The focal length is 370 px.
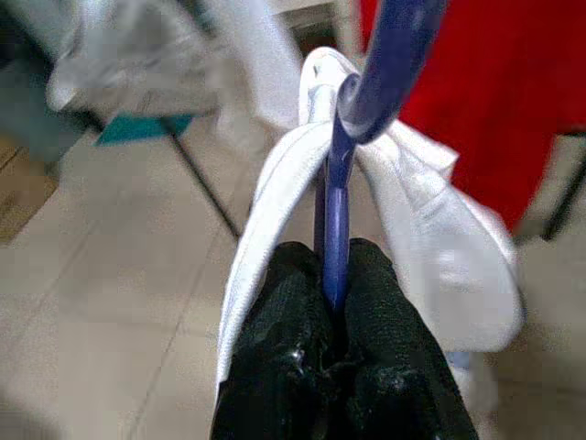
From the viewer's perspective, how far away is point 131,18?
0.468 m

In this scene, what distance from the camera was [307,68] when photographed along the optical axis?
0.170 meters

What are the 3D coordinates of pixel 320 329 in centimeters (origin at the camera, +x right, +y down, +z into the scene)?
(0.5, 1.9, 6.2)

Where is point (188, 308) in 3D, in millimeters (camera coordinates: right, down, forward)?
(-282, 253, 1011)

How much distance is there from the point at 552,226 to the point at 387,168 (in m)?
0.985

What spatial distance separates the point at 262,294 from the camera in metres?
0.071

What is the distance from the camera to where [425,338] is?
6.2cm

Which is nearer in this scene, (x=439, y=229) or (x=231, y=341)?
(x=231, y=341)

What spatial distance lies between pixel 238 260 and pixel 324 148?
0.105ft

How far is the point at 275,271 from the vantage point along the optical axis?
7.6 centimetres

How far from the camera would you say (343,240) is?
7.6cm

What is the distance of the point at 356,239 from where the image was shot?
0.298 ft

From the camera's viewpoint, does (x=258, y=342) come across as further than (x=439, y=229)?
No

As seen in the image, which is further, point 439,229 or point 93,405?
point 93,405

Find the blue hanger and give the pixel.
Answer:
(340, 197)

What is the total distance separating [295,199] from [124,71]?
0.554 metres

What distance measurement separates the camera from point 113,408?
35.33 inches
